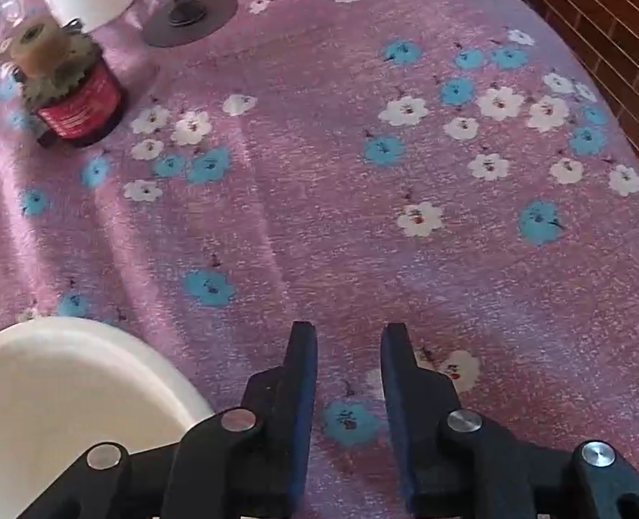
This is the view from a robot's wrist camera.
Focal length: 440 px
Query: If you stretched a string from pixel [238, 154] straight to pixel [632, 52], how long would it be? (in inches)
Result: 32.3
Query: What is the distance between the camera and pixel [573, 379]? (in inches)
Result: 6.4
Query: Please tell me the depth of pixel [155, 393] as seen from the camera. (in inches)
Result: 5.4
